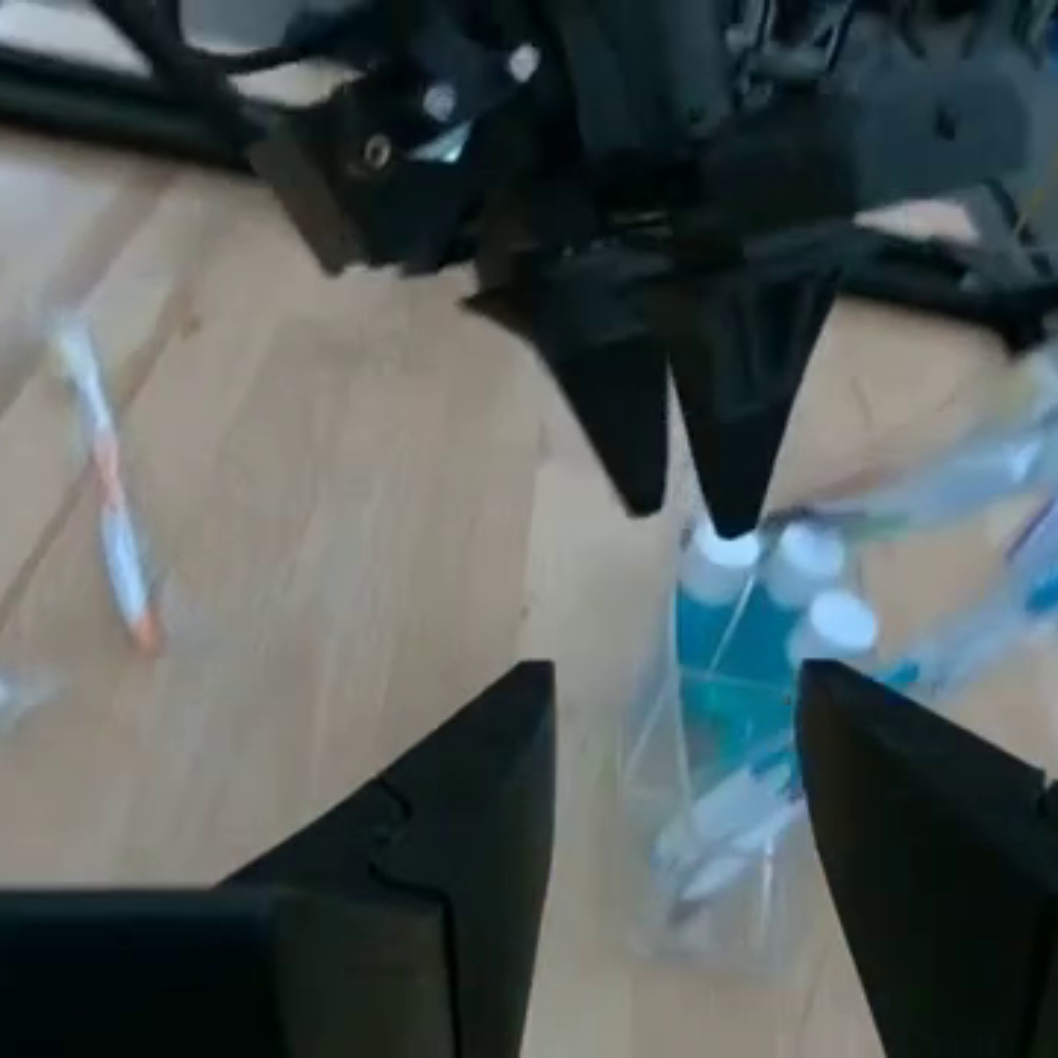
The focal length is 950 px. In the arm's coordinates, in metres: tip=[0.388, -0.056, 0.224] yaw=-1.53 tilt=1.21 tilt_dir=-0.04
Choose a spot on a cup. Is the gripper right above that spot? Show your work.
Cup: pixel (756, 706)
Going straight down, the gripper lands: below the picture
Error right in the picture ≈ 0.075 m
Error up in the picture ≈ 0.121 m
Picture right, in the arm's axes = (cos(yaw), sin(yaw)) = (cos(-1.53), sin(-1.53)) = (0.041, -0.999)
Picture up, in the arm's axes = (-sin(yaw), cos(yaw)) = (0.999, 0.041)
Move = error right × picture right + error up × picture up = 0.075 × (0.041, -0.999) + 0.121 × (0.999, 0.041) = (0.124, -0.070) m
Goal = tip + move = (0.388, -0.056) + (0.124, -0.070) = (0.512, -0.126) m
Length of the move = √(0.124² + (-0.070)²) = 0.142 m
Lined up (within 0.02 m)? 0.142 ≥ 0.02, so no
